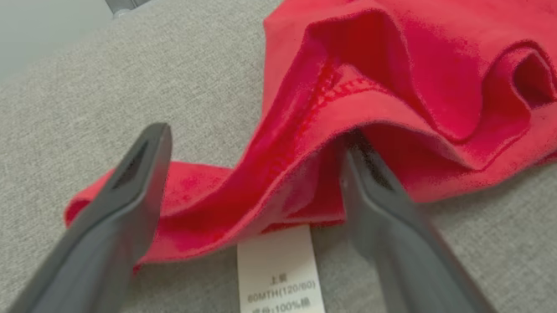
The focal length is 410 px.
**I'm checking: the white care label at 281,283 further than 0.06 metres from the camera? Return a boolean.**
true

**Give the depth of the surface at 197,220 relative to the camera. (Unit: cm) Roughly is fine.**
Maybe 13 centimetres.

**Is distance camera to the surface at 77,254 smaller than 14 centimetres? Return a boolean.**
true

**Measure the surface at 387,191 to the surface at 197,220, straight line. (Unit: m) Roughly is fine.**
Roughly 0.06 metres.

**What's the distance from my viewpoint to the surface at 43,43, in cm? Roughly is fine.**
Its depth is about 55 centimetres.

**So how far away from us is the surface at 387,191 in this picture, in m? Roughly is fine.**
I'd estimate 0.09 metres.

